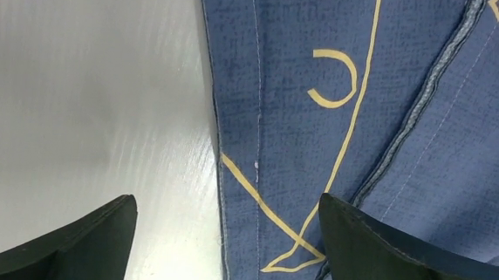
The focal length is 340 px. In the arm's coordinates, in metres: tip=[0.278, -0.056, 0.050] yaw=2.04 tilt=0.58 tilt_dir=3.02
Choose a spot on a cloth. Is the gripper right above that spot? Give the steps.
Cloth: pixel (354, 57)
Spot straight below the gripper: (204, 171)
Offset right in the image ≈ 0.082 m
Offset up in the image ≈ 0.055 m
Image right, in the arm's axes = (cos(yaw), sin(yaw)) = (cos(2.04), sin(2.04)) = (-0.452, 0.892)
Image up, in the arm's axes = (-sin(yaw), cos(yaw)) = (-0.892, -0.452)
Move = offset right × image right + offset up × image up = 0.082 × (-0.452, 0.892) + 0.055 × (-0.892, -0.452) = (-0.086, 0.048) m
Goal = tip + move = (0.278, -0.056) + (-0.086, 0.048) = (0.192, -0.008) m
Distance to move = √((-0.086)² + 0.048²) = 0.098 m
Lined up (within 0.02 m)? 0.098 ≥ 0.02, so no
